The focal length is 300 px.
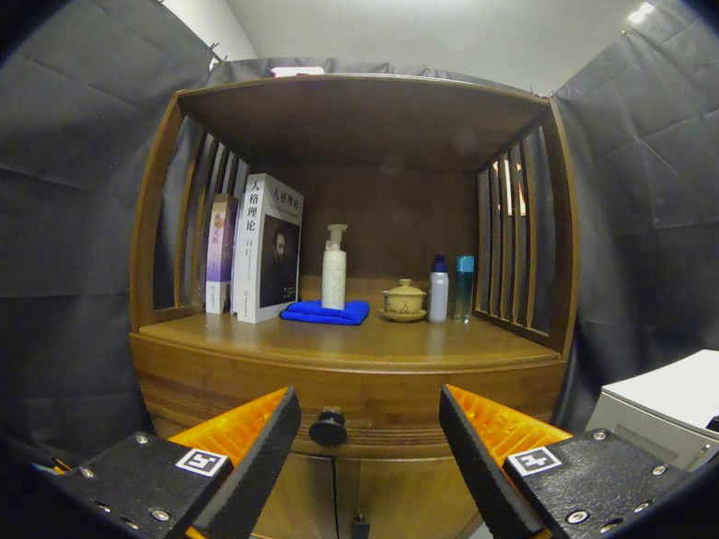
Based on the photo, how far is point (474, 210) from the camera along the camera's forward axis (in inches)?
25.33

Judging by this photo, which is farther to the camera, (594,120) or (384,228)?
(594,120)

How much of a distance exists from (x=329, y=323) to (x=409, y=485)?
1.027 feet

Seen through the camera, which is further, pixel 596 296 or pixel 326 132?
pixel 596 296

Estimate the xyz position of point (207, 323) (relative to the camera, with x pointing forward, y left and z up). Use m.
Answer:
(0.406, 0.228, -0.093)

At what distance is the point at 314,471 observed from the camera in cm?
27.5

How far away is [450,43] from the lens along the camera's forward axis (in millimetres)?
1190

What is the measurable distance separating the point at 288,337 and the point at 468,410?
0.31 meters

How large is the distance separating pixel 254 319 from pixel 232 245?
0.16 metres

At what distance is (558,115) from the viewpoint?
0.946 ft

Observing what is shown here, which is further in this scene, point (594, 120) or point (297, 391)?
point (594, 120)

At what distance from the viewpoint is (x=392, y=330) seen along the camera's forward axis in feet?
1.50

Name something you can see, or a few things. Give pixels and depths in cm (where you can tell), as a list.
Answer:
- lidded teacup [405,299]: 51.7 cm
- round dark drawer knob [327,428]: 24.6 cm
- small dark handle [360,531]
- wooden cabinet [347,380]: 28.8 cm
- white machine [678,412]
- folded blue cloth [326,314]: 49.4 cm

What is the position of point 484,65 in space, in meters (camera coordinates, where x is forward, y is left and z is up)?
(1.168, -0.675, 1.277)

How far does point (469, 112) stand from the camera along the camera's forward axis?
359mm

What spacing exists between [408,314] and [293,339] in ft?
0.73

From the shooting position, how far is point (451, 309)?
1.866 ft

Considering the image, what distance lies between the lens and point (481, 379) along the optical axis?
284 millimetres
